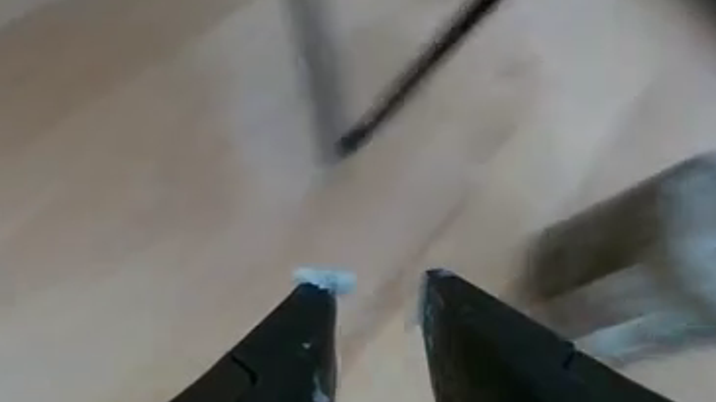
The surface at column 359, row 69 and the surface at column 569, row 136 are 0.134m apart.
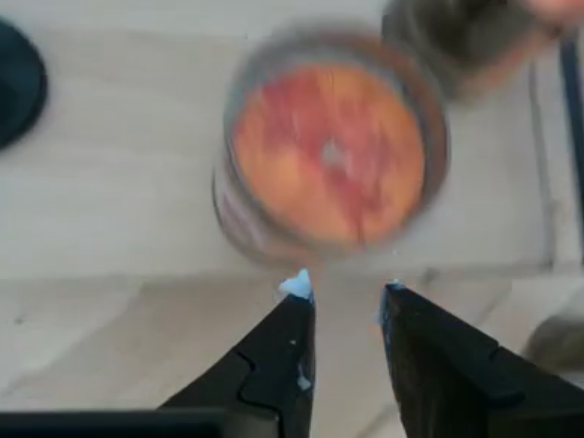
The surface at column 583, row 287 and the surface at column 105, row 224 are 0.417m apart.
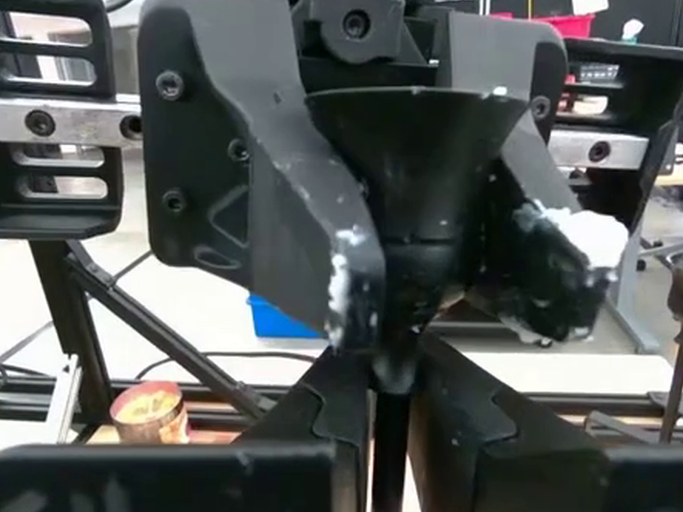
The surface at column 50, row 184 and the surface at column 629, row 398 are 0.656m apart.
